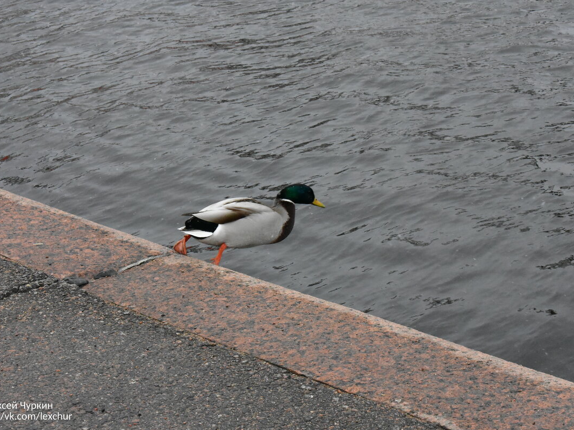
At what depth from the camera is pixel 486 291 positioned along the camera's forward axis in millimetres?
5130

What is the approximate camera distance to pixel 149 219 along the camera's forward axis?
6.46m

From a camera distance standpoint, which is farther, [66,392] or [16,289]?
[16,289]

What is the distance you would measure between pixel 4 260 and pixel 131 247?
0.66 metres

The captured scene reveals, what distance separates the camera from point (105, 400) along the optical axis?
109 inches

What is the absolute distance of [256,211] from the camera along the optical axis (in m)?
5.05

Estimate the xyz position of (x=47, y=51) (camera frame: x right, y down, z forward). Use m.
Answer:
(-3.73, -2.56, 11.59)

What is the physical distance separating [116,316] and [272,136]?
4.89 m

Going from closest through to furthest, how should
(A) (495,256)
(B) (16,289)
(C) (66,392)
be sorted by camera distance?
(C) (66,392) → (B) (16,289) → (A) (495,256)

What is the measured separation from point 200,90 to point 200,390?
23.3 ft

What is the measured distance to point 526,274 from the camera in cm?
529

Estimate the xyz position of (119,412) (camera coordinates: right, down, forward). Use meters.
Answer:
(-0.61, 0.72, 2.72)

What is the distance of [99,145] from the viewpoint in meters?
8.13

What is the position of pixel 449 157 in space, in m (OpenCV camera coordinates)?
(1.58, -0.56, 7.25)

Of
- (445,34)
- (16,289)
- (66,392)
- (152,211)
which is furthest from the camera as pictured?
(445,34)

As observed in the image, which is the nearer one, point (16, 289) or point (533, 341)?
point (16, 289)

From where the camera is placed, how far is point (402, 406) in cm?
275

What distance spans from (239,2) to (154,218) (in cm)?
806

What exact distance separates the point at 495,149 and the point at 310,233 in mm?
2326

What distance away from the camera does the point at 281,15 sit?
1249 centimetres

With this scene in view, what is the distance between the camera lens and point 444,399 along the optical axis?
110 inches

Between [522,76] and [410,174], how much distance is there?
2.98m

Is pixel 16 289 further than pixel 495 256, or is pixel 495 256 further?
pixel 495 256
